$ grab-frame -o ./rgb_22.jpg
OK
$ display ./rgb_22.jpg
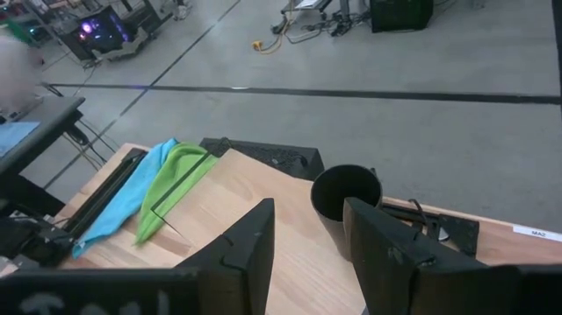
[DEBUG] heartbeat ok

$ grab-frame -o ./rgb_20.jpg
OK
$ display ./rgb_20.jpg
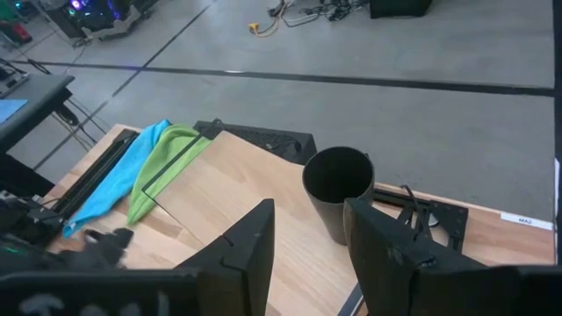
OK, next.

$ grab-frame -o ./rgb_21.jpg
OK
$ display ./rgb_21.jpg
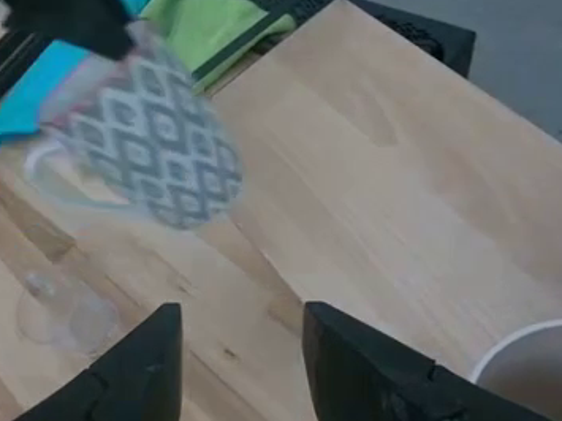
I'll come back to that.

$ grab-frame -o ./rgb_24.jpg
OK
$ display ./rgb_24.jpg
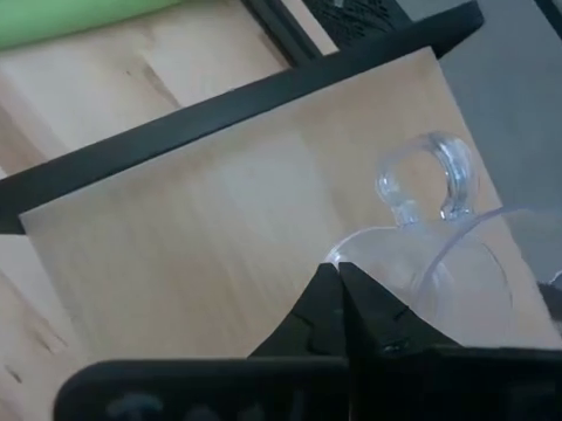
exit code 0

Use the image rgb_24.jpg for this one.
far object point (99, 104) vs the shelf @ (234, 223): Point (99, 104).
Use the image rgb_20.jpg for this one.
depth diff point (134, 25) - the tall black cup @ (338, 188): 4.166m.
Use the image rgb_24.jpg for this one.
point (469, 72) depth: 1.350m.
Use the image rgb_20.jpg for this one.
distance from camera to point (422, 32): 2.294m.
